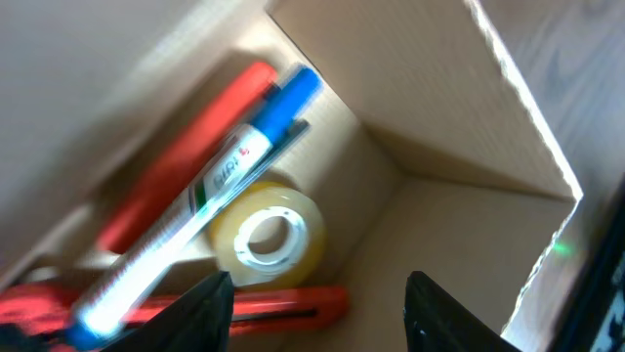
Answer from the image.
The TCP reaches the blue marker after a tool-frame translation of 70 millimeters to the left, 17 millimeters down and 16 millimeters forward.
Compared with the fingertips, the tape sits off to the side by 23 millimeters to the left.
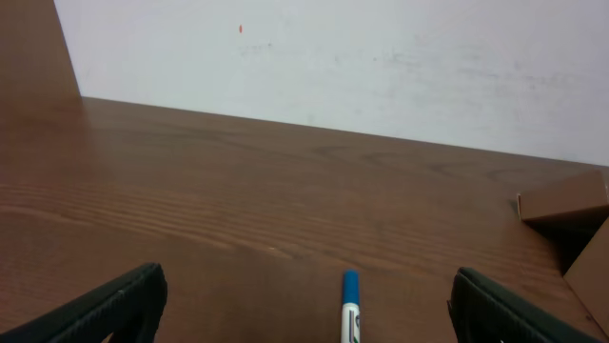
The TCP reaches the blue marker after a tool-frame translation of 36 millimeters to the right, 145 millimeters down and 102 millimeters forward.
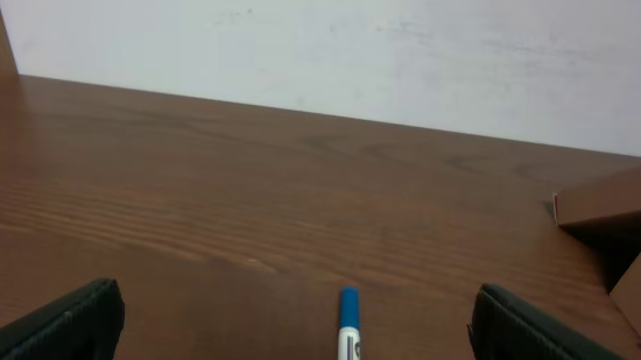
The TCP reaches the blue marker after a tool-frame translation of 35 millimeters to the right, 146 millimeters down and 94 millimeters forward.
